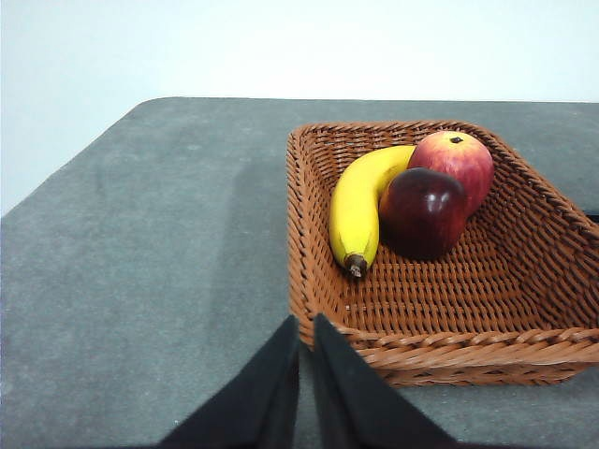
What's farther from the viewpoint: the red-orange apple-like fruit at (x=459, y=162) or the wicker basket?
The red-orange apple-like fruit.
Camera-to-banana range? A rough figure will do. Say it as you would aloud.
Three hundred fifteen millimetres.
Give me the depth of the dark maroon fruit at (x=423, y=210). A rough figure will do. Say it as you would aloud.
Two hundred ninety-five millimetres.
